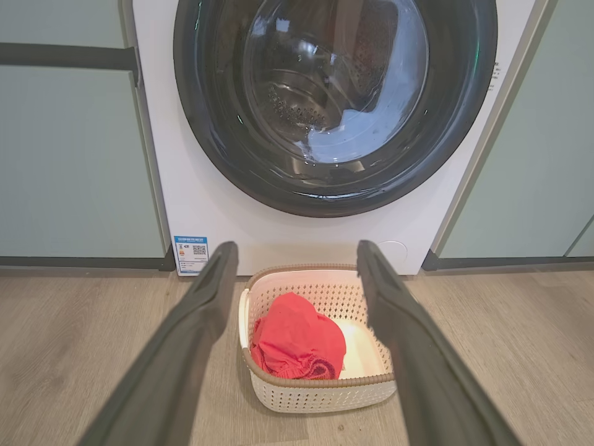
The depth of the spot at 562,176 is 64.8 centimeters.
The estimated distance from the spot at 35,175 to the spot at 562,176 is 106.5 centimeters.
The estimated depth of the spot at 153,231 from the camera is 63.9 centimeters.
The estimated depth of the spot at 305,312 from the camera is 58.1 centimeters.
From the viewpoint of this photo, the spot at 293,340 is 49.7 centimeters away.
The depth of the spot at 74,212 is 59.4 centimeters.
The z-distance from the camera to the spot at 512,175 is 62.8 centimeters.
